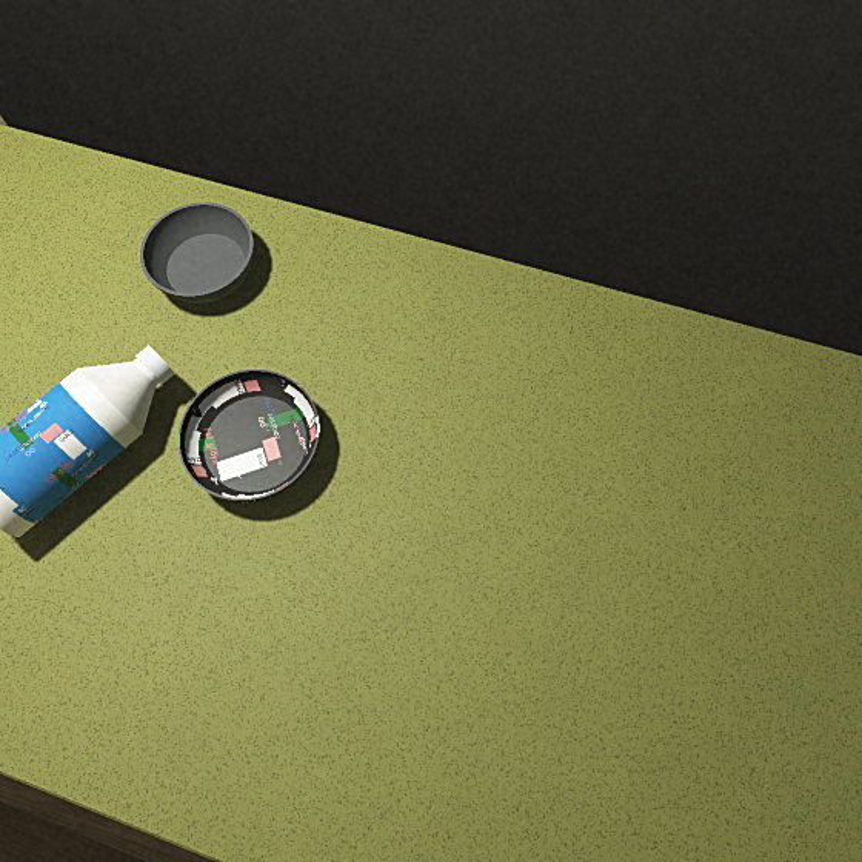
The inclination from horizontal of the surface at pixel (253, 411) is 0°.
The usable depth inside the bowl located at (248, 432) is 0.023 m.
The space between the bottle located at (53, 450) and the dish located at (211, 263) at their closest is 0.055 m.
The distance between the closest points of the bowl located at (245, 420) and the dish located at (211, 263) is 0.080 m.
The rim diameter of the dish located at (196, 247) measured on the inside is 0.093 m.
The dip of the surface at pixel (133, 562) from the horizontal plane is 0°.
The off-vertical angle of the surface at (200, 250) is 90°.
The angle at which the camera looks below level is 68°.
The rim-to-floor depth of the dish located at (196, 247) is 0.027 m.
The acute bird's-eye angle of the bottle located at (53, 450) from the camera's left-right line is 46°.
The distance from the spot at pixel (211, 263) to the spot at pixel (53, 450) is 0.224 m.
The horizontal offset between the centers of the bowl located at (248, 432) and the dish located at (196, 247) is 0.184 m.
